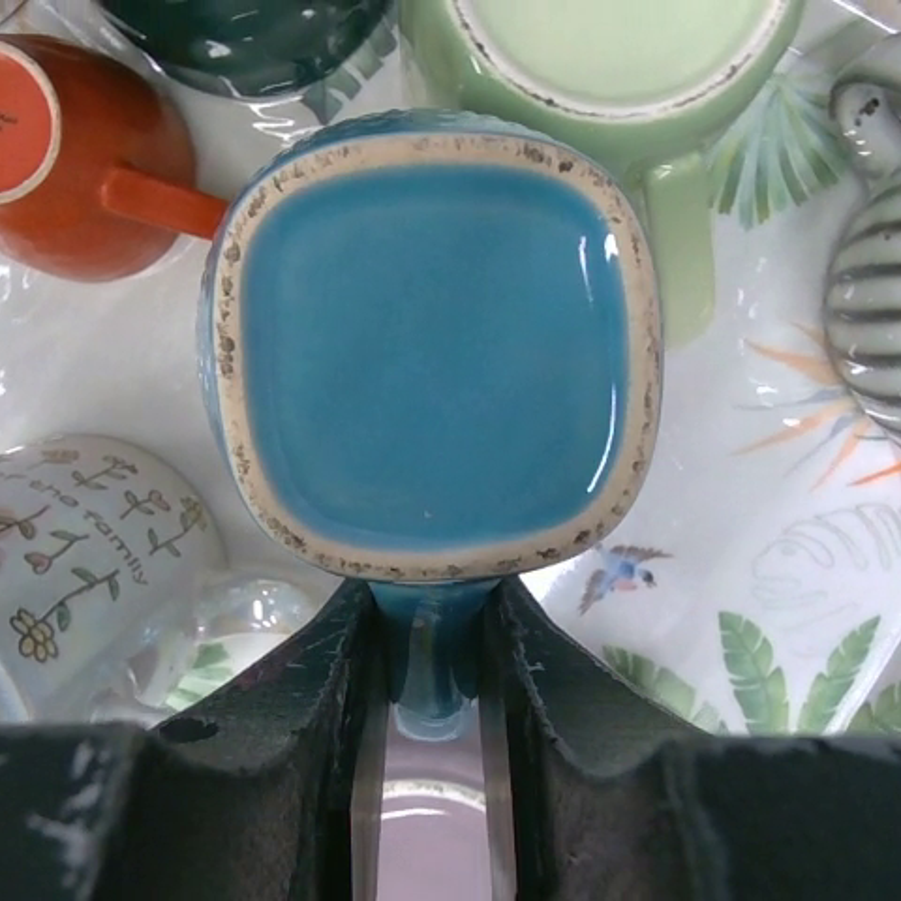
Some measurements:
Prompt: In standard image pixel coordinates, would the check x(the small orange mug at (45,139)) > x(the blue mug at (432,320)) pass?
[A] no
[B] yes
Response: A

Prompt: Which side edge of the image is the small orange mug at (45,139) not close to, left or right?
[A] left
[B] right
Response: B

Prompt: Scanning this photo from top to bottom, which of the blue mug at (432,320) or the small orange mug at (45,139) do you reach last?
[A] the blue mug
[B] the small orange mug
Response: A

